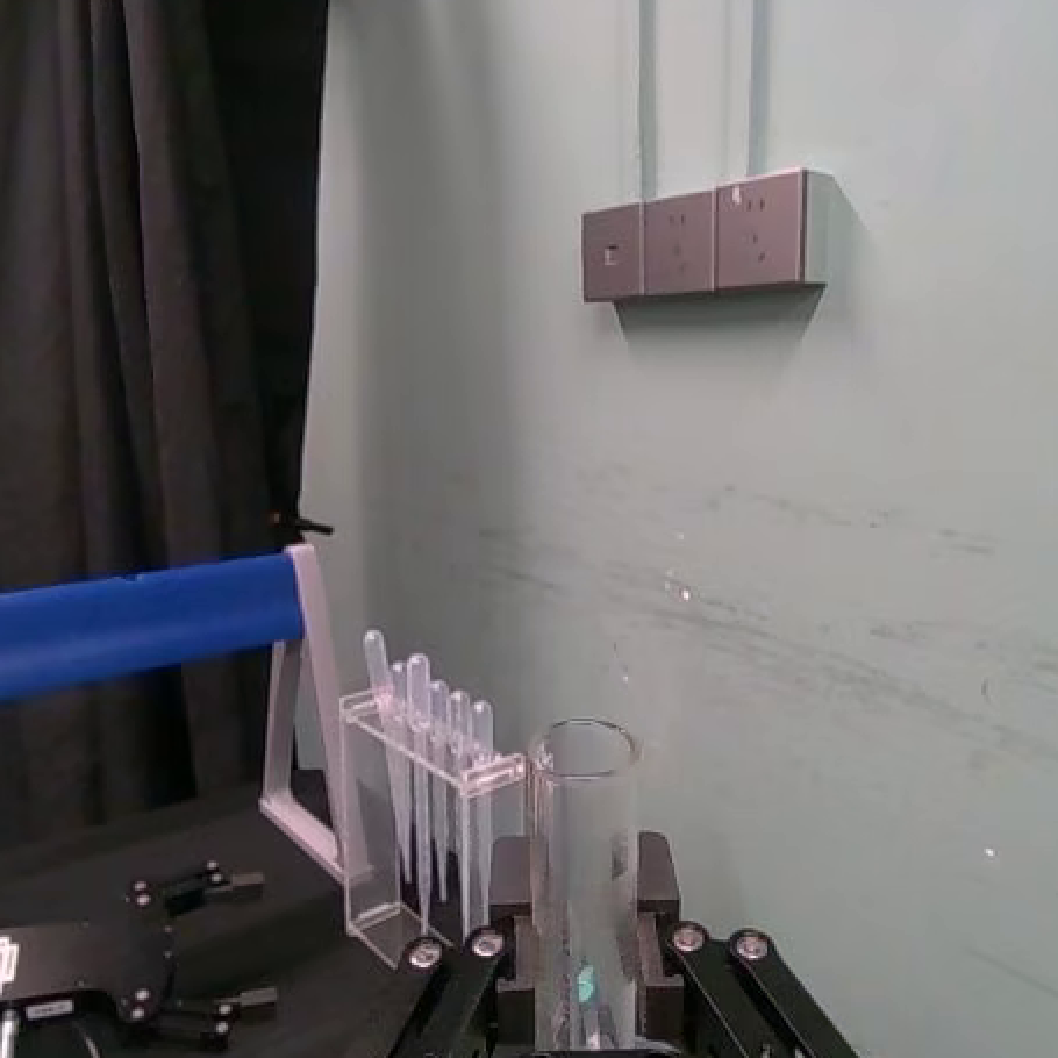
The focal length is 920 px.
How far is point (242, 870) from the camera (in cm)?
77.8
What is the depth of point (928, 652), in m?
0.708
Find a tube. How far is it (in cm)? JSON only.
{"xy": [584, 842], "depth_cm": 14.5}
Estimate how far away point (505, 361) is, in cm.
110.4
